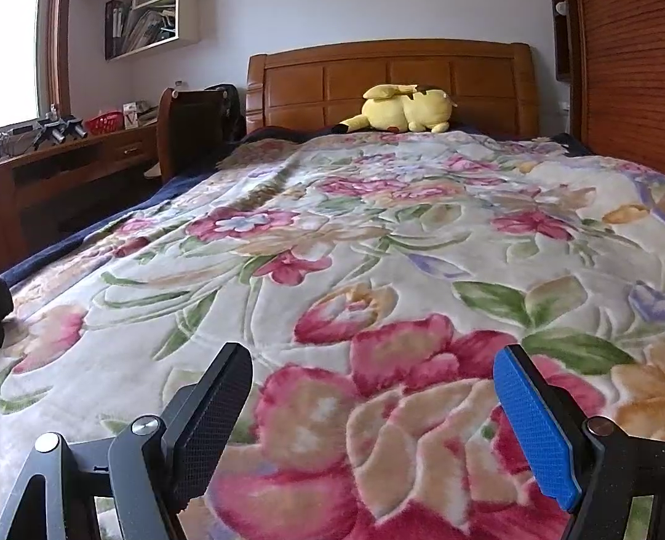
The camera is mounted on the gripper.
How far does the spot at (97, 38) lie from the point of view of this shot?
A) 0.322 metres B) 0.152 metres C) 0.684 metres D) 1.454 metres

D

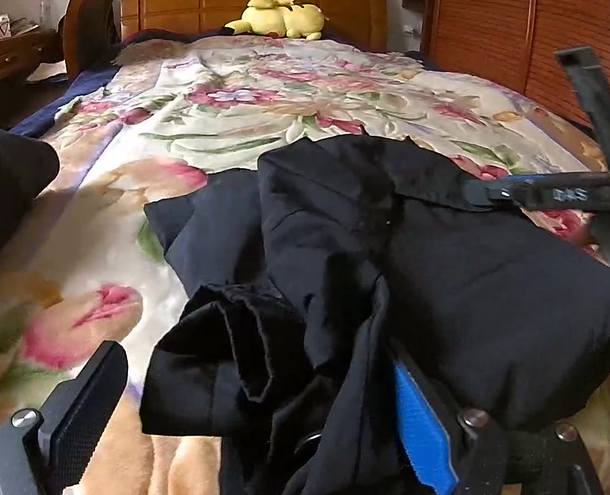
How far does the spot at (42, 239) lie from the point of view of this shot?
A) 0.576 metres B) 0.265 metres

B

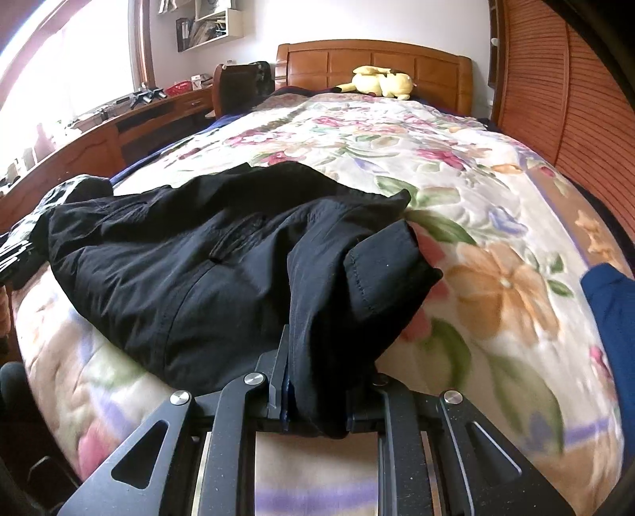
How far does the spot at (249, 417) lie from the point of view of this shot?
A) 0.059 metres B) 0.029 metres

A

